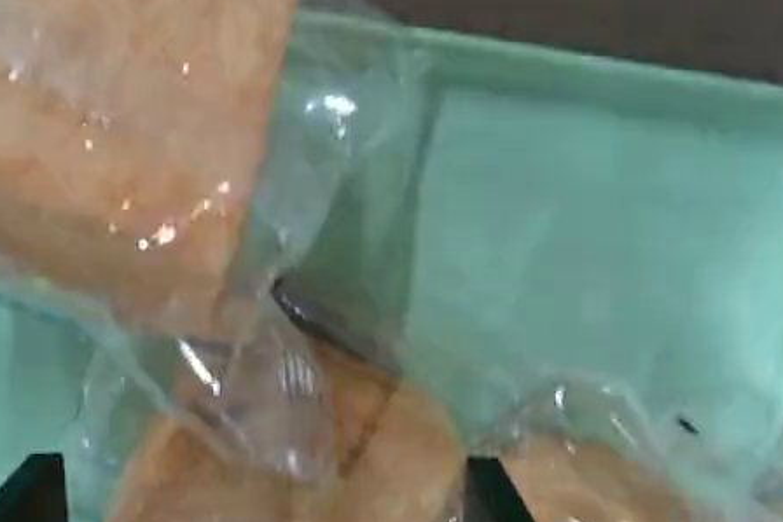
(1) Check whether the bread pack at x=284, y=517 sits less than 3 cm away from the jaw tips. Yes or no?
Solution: Yes
